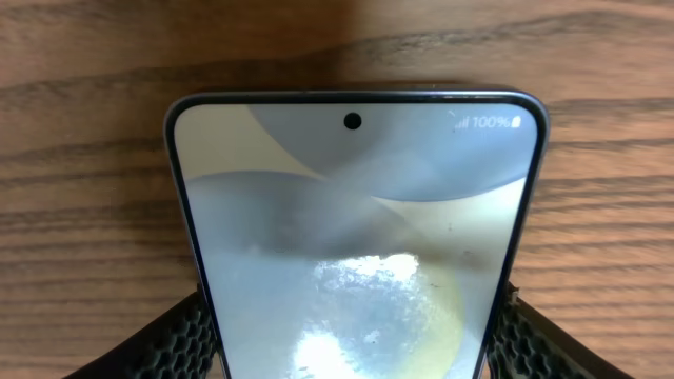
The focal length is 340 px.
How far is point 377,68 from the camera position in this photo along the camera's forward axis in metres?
0.077

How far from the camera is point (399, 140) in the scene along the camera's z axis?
2.58 inches

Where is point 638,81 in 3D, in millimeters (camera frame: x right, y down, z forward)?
(71, -26, 80)

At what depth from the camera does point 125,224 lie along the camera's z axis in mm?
92

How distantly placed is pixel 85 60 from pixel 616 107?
12.3 cm

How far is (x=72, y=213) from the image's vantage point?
3.54 inches

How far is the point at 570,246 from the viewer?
100mm

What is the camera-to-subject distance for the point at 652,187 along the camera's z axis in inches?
3.64

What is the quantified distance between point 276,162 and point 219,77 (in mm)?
26

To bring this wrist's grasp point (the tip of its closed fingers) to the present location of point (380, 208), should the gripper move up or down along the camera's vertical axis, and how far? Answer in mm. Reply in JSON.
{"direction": "up", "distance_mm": 30}

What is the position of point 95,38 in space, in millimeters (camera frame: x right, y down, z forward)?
(-51, -32, 72)

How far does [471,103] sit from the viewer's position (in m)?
0.063

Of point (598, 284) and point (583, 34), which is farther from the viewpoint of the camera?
point (598, 284)

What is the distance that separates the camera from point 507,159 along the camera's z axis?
0.066m

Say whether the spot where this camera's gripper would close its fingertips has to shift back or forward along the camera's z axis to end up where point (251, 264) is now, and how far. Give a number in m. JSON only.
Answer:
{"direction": "back", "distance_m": 0.017}

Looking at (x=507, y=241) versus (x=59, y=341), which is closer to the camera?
(x=507, y=241)

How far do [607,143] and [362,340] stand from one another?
0.080m

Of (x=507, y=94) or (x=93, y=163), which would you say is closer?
(x=507, y=94)

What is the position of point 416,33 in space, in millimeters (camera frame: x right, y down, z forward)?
(17, -34, 74)

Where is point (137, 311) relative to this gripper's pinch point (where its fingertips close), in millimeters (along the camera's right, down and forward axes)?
(-61, 4, 10)

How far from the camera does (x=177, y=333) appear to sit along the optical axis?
0.072 m

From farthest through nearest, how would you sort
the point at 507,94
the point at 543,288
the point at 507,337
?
the point at 543,288
the point at 507,337
the point at 507,94

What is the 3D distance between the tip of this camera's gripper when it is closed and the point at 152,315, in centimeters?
5.9

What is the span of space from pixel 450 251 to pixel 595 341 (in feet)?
0.286

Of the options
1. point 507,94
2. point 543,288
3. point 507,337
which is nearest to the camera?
point 507,94

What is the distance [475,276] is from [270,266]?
48 millimetres

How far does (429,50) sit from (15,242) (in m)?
0.119
